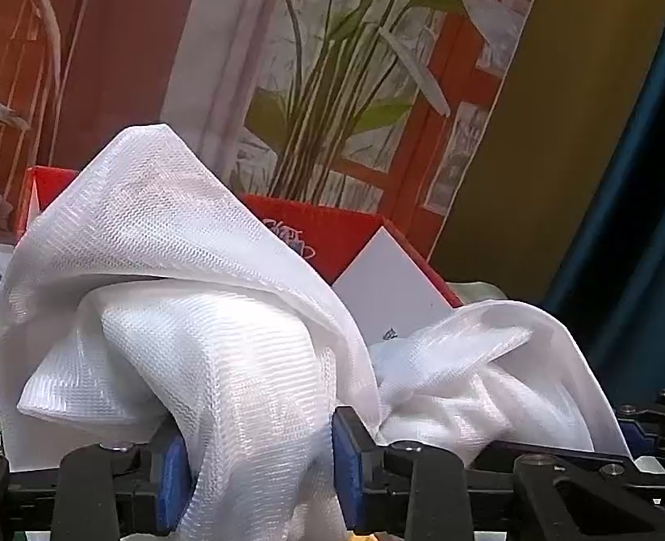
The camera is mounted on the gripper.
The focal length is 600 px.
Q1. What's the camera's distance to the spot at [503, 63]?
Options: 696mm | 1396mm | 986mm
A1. 696mm

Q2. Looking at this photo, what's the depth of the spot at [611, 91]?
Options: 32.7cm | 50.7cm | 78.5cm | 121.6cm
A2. 78.5cm

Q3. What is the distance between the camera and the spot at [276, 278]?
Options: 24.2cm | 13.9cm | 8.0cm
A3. 13.9cm

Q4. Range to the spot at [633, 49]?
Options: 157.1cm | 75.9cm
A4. 75.9cm

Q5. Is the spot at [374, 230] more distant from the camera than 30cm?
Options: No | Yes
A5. Yes

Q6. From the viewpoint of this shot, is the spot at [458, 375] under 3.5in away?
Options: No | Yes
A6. No

